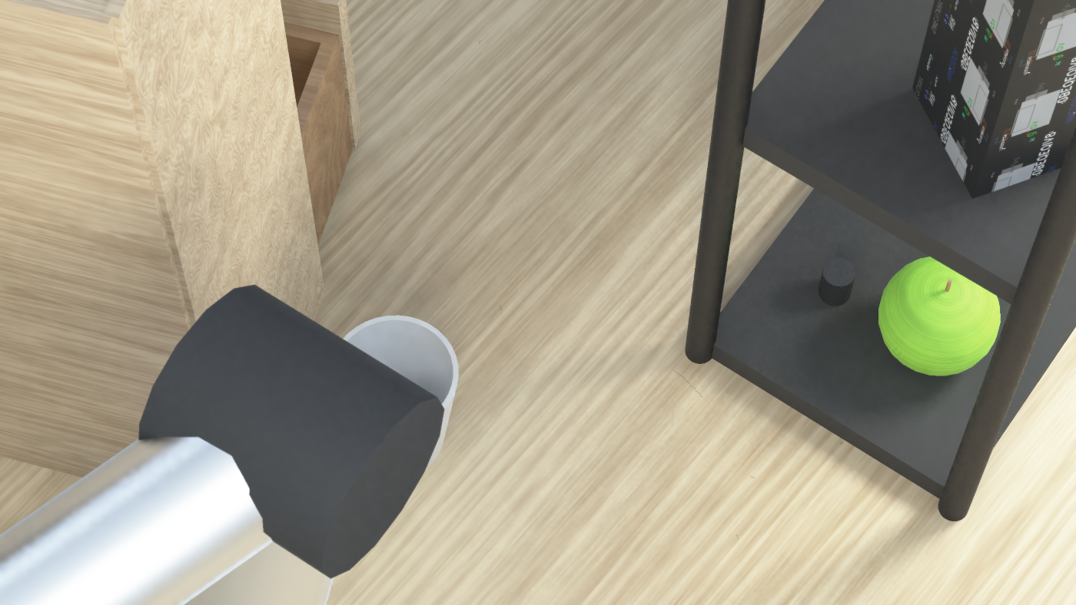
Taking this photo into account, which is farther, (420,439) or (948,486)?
(948,486)

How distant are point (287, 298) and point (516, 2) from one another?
0.299m

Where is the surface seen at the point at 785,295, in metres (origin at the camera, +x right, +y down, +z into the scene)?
(0.147, -0.004, 1.507)

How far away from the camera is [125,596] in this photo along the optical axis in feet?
3.368

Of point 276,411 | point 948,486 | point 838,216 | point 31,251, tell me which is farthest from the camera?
point 838,216

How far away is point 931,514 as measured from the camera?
146.2 centimetres

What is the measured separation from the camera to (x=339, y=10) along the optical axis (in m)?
1.429

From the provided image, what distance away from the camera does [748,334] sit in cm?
149.5

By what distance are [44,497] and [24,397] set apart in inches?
3.96

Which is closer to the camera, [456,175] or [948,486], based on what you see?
[948,486]

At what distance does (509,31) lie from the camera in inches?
63.55

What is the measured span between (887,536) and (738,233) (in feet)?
0.701

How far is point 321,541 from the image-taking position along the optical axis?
1022 millimetres

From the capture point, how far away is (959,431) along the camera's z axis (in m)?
1.467

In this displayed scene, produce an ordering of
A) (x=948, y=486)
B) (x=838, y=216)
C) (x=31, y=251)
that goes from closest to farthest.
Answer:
(x=31, y=251) < (x=948, y=486) < (x=838, y=216)

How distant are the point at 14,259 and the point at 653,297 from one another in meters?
0.439

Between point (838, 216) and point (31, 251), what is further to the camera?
point (838, 216)

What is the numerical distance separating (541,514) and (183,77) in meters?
0.437

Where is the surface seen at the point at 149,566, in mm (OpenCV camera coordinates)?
(-157, 107, 1026)

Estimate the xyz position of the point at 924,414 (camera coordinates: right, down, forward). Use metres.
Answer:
(0.224, 0.065, 1.472)

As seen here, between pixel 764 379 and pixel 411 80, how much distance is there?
0.992 feet

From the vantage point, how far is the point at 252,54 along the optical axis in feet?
4.025

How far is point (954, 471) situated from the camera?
1410 mm
